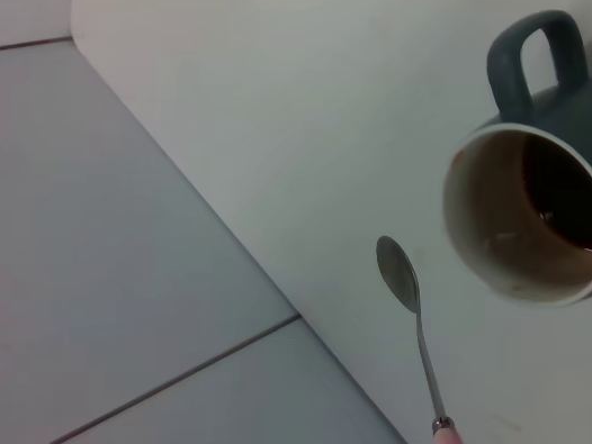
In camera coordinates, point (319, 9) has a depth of 17.6 inches.
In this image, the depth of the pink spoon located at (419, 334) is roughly 18.3 inches.
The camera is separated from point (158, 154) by 26.0 inches.
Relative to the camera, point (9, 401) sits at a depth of 17.7 inches.
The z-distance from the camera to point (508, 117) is 10.9 inches.
